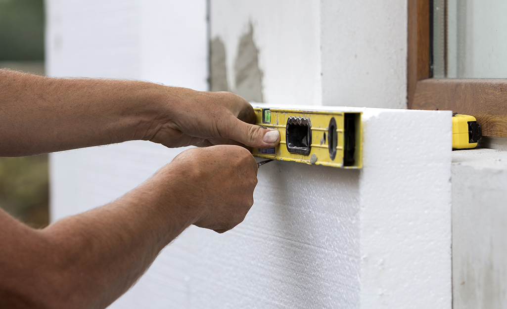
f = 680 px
Range to the yellow spirit level at pixel [313, 137]?
Options: 125.2 centimeters | 34.1 centimeters | 81.2 centimeters | 52.6 centimeters
Answer: 81.2 centimeters
How far off is the styrofoam panel at pixel [405, 209] from whoever took this picture?
Options: 79.3 centimeters | 172.7 centimeters | 375.9 centimeters
Answer: 79.3 centimeters
The styrofoam panel at pixel [405, 209] from the yellow spirit level at pixel [313, 137], distance?
Options: 8.2 centimeters | 5.0 centimeters | 13.5 centimeters
Answer: 13.5 centimeters
